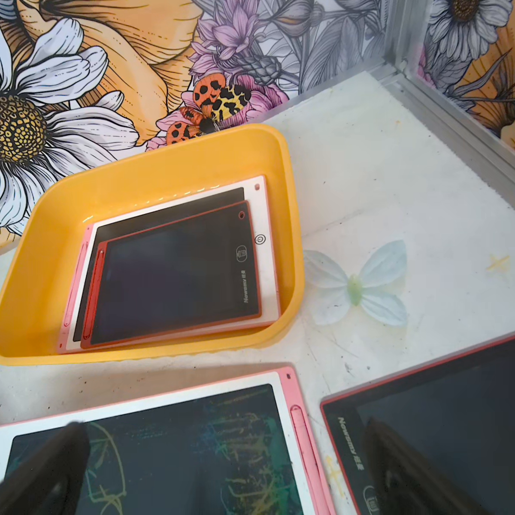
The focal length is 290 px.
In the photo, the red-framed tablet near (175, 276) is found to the left of the gripper.
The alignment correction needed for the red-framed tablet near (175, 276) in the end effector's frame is 2.6 inches to the left and 3.1 inches down.
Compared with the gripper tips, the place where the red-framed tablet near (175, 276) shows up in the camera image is higher.
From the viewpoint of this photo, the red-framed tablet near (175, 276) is 14.0 inches away.
